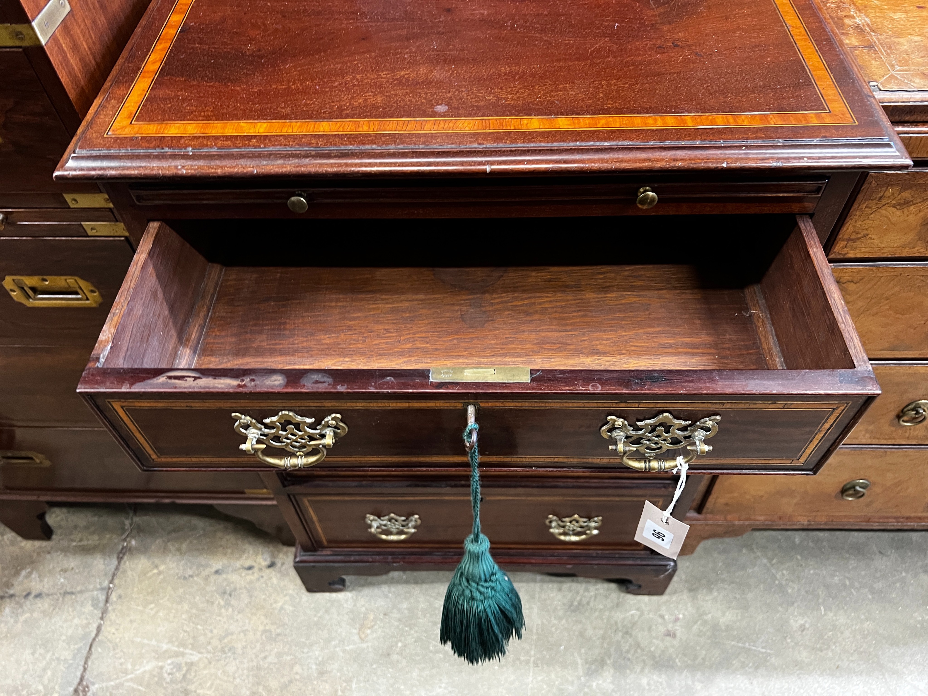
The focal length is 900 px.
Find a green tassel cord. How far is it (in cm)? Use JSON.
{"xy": [480, 592], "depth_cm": 79.9}
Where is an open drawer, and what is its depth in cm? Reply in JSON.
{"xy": [480, 349], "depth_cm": 83.8}
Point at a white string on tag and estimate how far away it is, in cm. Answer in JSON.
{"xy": [679, 487], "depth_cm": 76.0}
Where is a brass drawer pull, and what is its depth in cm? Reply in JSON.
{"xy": [659, 440], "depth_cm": 72.4}
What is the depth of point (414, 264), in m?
0.92
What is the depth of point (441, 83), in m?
0.79
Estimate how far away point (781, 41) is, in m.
0.80
